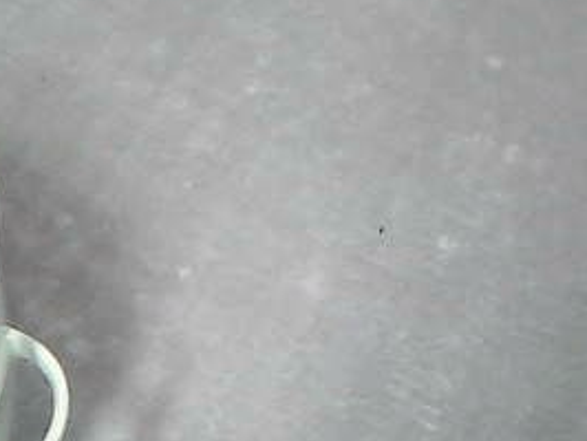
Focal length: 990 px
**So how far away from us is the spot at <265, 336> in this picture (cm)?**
54.7 centimetres.

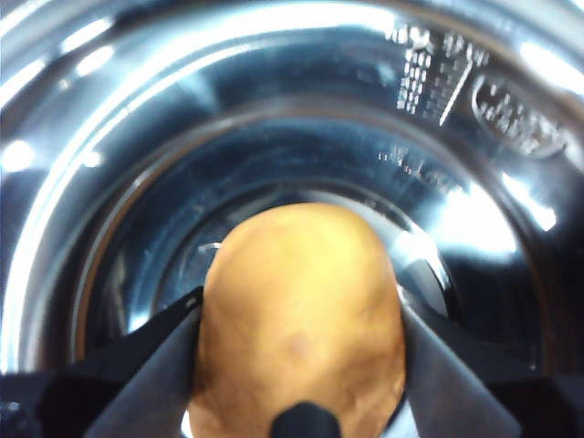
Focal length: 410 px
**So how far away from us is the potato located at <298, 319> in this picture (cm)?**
8.7 centimetres.

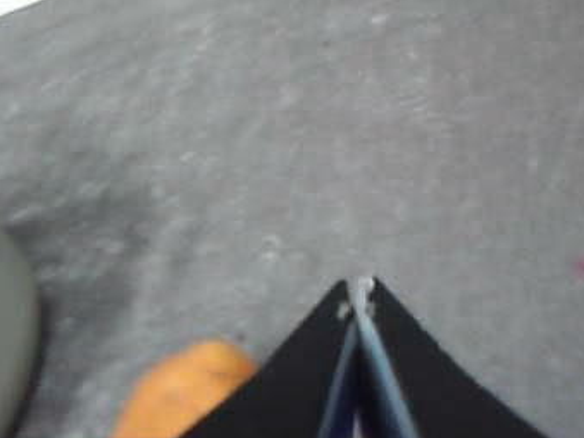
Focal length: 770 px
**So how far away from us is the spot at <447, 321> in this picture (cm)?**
32.4 centimetres.

